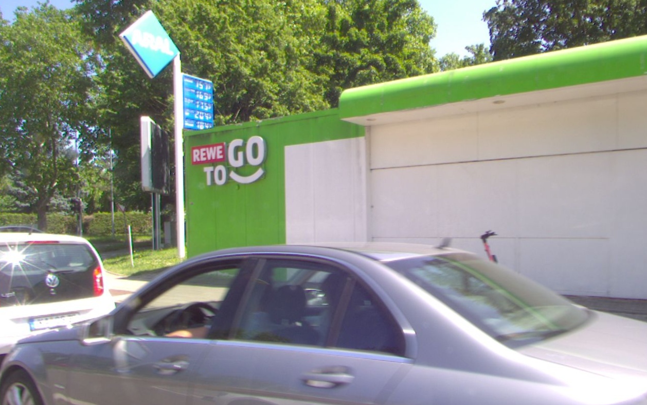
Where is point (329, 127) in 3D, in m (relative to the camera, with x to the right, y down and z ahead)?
(0.16, -1.60, 11.42)

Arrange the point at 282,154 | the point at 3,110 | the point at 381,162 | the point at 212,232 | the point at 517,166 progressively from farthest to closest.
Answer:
the point at 3,110, the point at 212,232, the point at 282,154, the point at 381,162, the point at 517,166

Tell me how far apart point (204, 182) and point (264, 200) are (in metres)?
2.20

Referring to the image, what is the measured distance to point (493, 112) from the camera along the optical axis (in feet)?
30.5

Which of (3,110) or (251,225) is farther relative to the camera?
(3,110)

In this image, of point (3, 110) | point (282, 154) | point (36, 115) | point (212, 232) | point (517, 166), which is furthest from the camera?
point (36, 115)

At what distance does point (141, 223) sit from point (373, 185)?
63589mm

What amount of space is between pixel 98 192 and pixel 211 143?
2891 inches

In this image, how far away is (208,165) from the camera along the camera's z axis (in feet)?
45.5

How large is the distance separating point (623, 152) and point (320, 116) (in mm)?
6305

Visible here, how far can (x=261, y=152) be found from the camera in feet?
41.0

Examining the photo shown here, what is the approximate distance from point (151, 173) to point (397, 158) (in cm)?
1359

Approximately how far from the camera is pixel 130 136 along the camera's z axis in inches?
1059

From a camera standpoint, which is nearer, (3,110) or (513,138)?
(513,138)

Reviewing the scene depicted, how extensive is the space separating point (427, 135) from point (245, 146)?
16.1 ft

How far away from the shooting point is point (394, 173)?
1063 centimetres

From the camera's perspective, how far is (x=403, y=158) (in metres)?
10.4

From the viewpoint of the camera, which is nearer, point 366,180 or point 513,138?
point 513,138

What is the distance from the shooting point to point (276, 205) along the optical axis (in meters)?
12.3

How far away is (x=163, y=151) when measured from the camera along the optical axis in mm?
23607

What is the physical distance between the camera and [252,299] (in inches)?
159

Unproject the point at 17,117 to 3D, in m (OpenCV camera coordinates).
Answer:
(-22.39, -5.96, 40.69)

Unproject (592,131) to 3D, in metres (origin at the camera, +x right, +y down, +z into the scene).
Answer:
(4.59, -1.17, 8.20)
